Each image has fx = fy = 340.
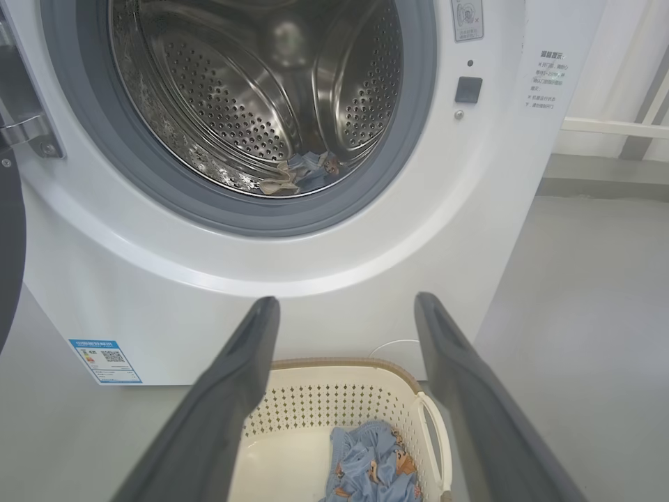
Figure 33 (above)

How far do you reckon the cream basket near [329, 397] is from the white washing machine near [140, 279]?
Roughly 27.7 cm.

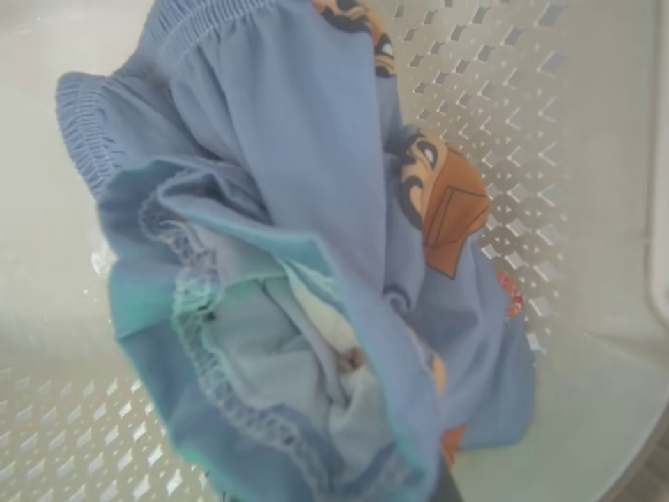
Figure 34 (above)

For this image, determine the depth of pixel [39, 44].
Roughly 14.4 cm.

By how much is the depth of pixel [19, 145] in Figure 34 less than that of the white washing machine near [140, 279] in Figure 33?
23.8 cm.

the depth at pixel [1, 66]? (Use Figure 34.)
Roughly 14.5 cm.

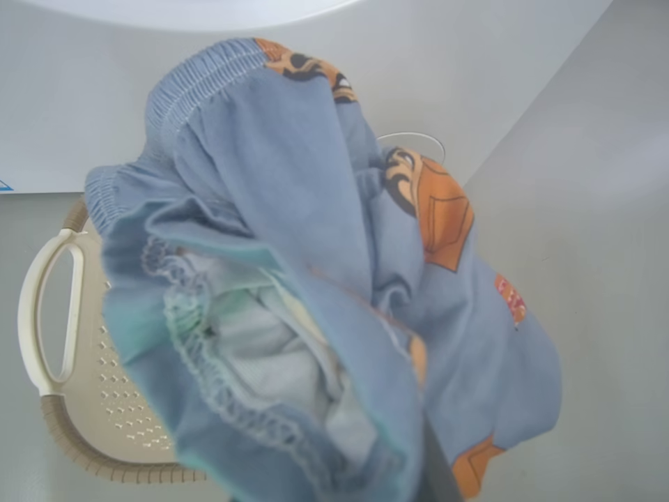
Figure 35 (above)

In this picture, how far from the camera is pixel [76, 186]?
Roughly 36.3 cm.

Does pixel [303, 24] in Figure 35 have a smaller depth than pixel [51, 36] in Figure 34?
No.

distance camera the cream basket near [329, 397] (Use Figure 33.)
Roughly 46.6 cm.

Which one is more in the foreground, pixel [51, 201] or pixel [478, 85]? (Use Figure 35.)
Pixel [478, 85].

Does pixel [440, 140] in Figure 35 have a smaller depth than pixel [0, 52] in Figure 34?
No.

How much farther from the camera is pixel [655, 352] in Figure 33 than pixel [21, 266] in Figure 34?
41.2 cm.

